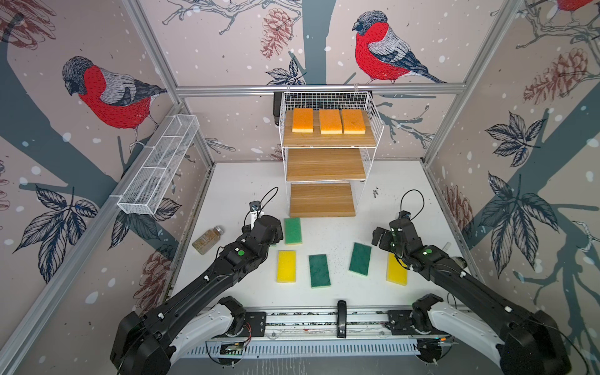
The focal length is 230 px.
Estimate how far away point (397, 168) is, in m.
1.20
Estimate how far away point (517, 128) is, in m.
0.71
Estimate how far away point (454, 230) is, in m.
1.01
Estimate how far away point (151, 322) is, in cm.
41.2
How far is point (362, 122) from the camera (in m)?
0.75
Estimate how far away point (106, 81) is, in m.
0.65
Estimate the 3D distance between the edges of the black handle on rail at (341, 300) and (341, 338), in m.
0.10
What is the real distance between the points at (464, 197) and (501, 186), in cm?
20.2
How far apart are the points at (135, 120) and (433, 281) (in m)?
1.02
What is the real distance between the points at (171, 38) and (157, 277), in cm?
87.5
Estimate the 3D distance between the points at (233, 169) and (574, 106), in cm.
124.8
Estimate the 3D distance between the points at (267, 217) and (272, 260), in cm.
33.6
